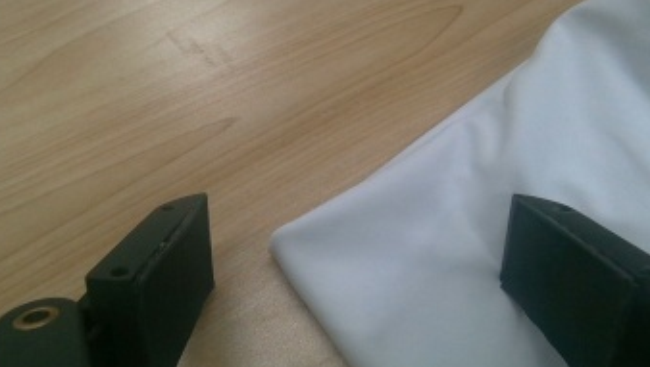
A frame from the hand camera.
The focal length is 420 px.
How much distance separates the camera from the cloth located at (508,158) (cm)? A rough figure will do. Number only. 11
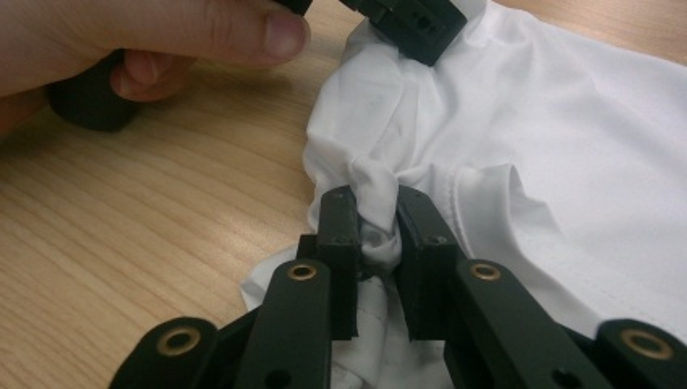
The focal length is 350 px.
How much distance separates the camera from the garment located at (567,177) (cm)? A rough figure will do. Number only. 11
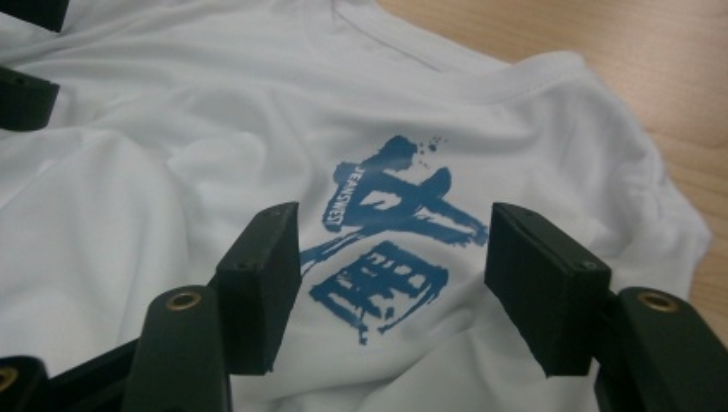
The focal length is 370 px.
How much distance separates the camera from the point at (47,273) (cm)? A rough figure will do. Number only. 10
